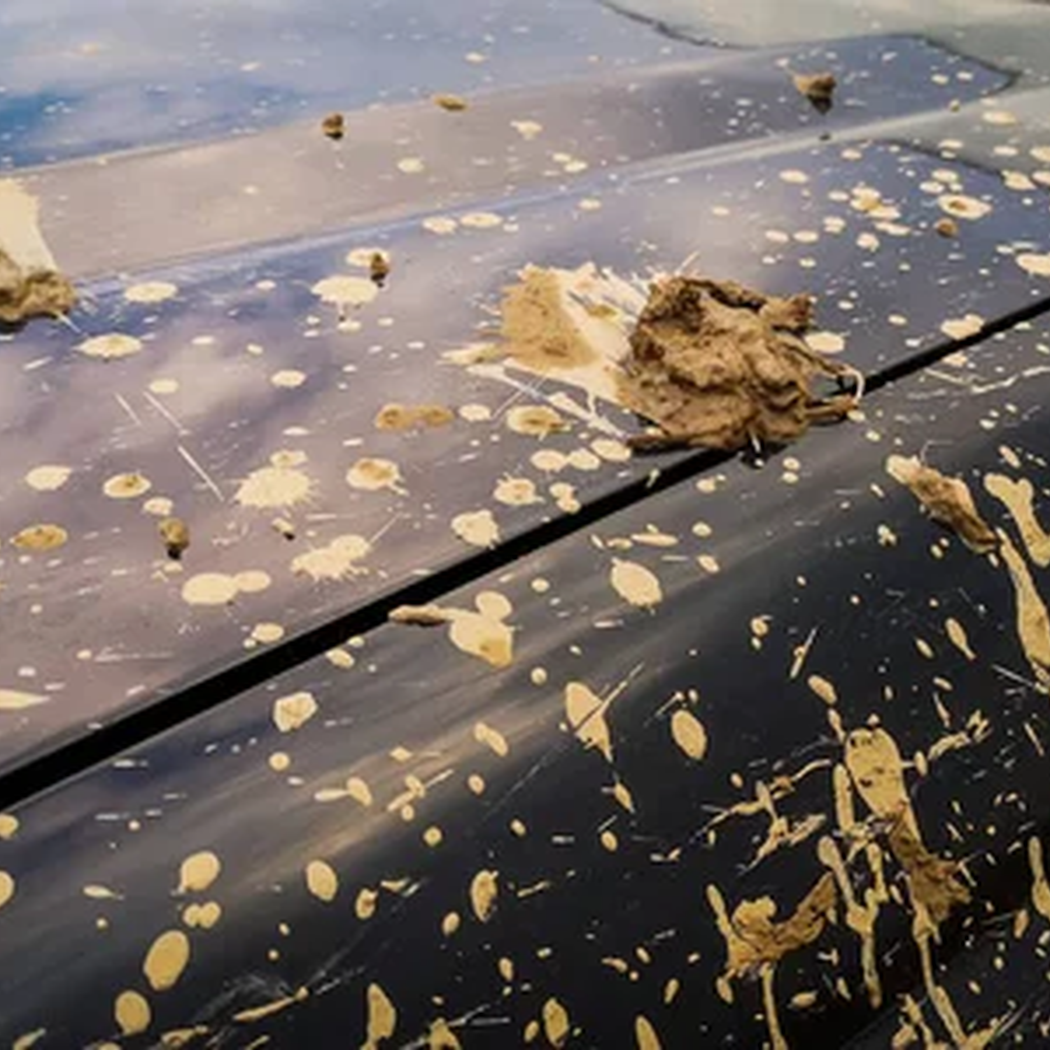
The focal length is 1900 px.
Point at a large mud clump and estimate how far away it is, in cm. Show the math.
Position in the image: (726, 369)
Opposite edges: (628, 355), (855, 397)
Span in pixels = √((855 − 628)² + (397 − 355)²) = 231 px
Actual span ≈ 9.0 cm
Depth = focal length × actual span ÷ span in pixels = 1900 × 9.0 ÷ 231 = 74.0 cm
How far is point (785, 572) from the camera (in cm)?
67.7
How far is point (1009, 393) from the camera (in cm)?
76.0
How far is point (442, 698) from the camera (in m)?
0.613
